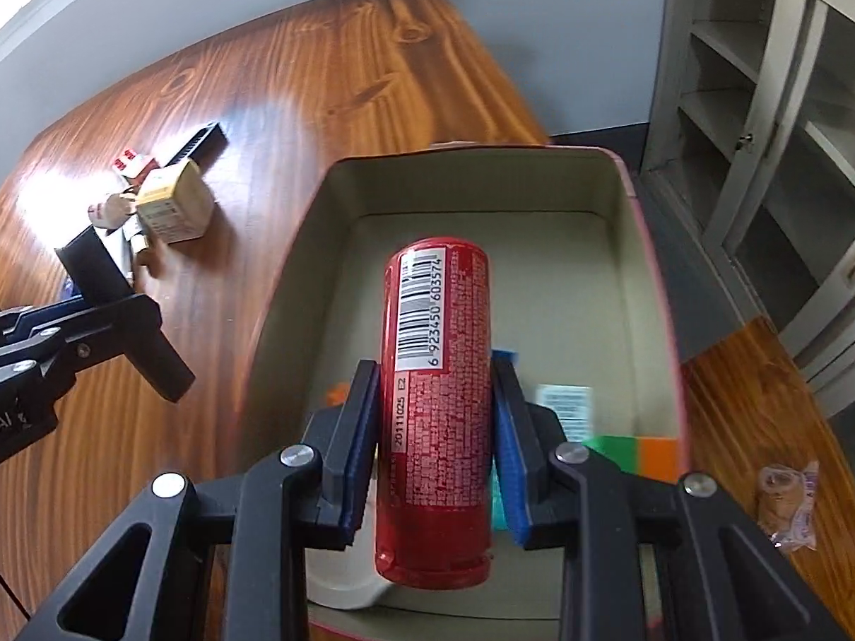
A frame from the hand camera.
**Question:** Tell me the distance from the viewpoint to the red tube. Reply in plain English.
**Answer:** 3.4 inches, roughly.

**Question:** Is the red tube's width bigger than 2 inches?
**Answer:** no

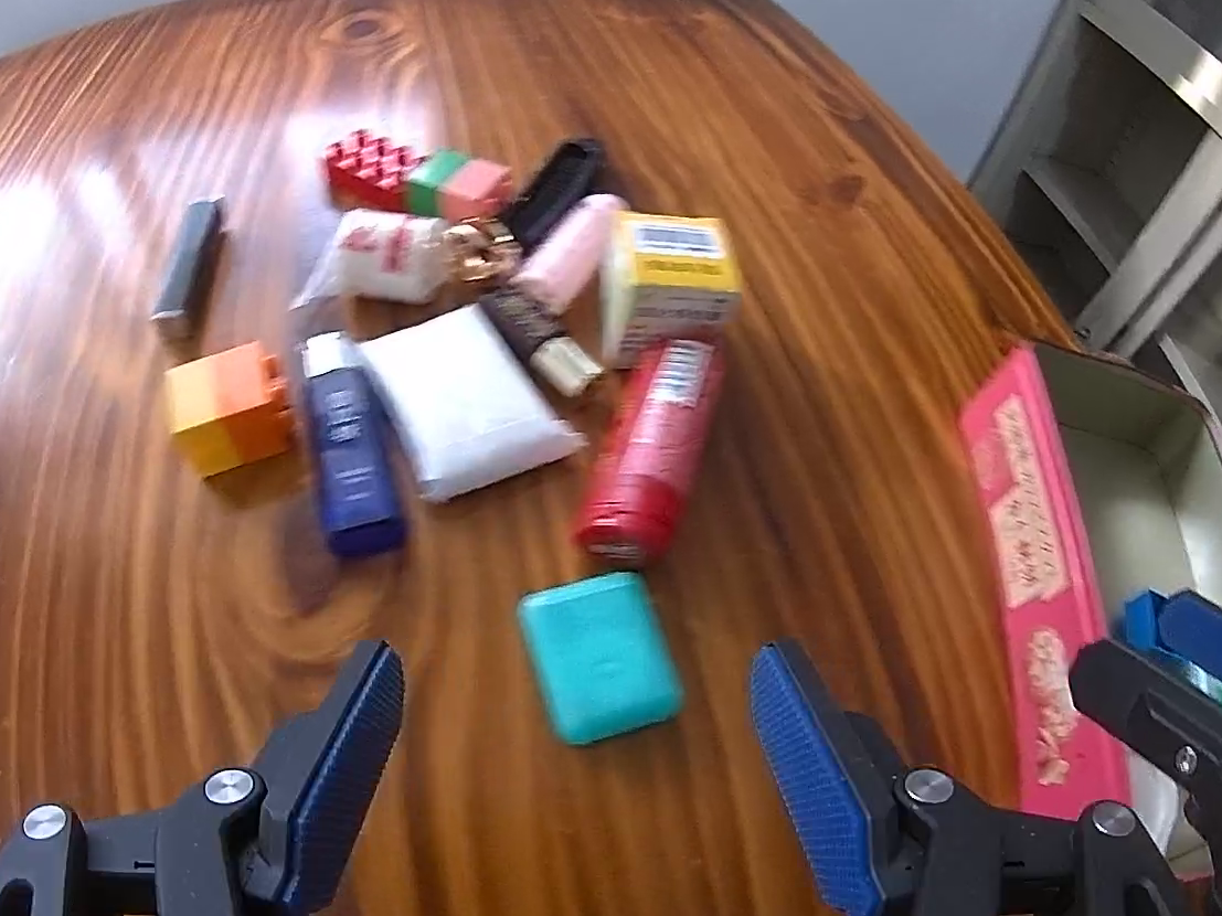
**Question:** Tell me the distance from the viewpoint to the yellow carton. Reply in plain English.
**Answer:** 9.6 inches, roughly.

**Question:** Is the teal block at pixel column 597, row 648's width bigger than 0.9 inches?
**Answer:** yes

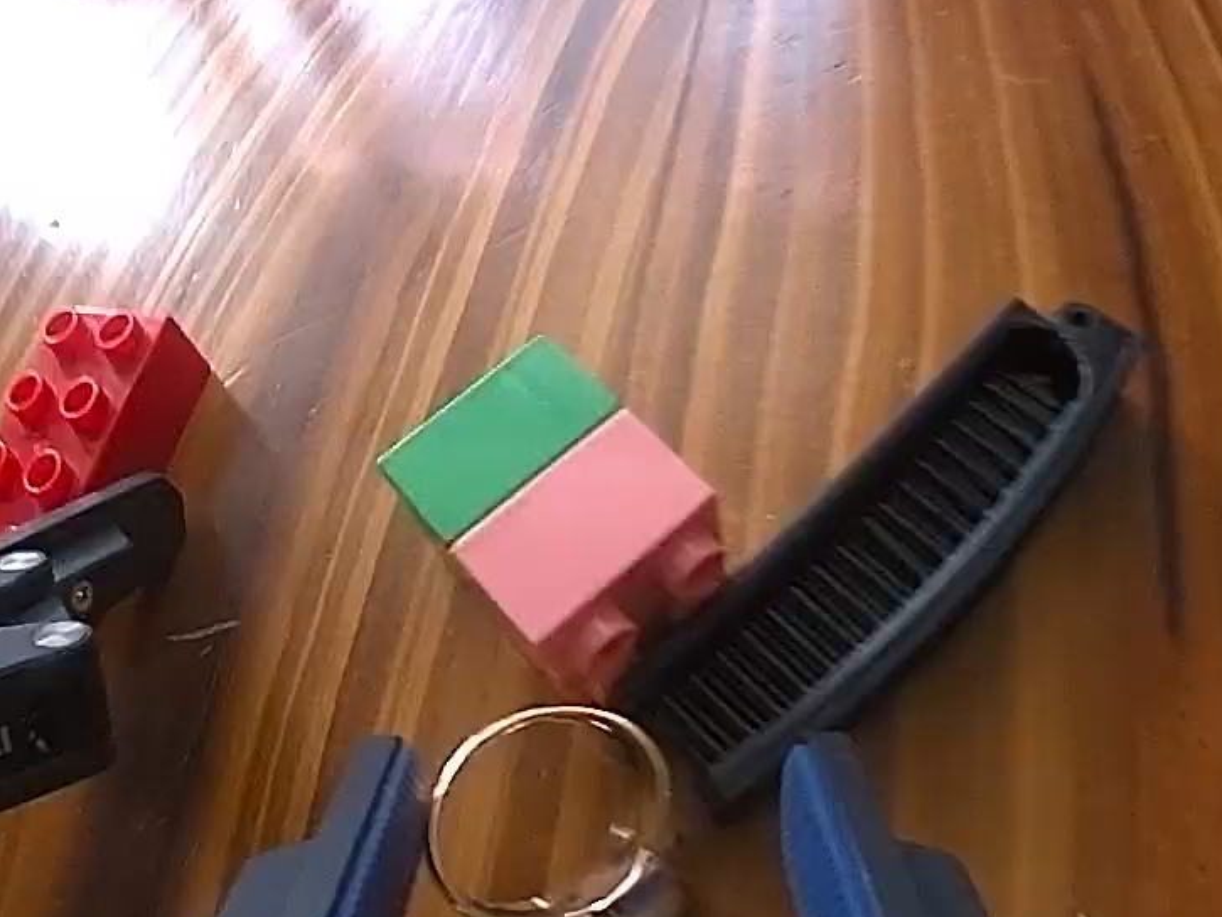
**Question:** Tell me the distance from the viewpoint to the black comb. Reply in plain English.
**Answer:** 5.7 inches, roughly.

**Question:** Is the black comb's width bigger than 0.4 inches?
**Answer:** yes

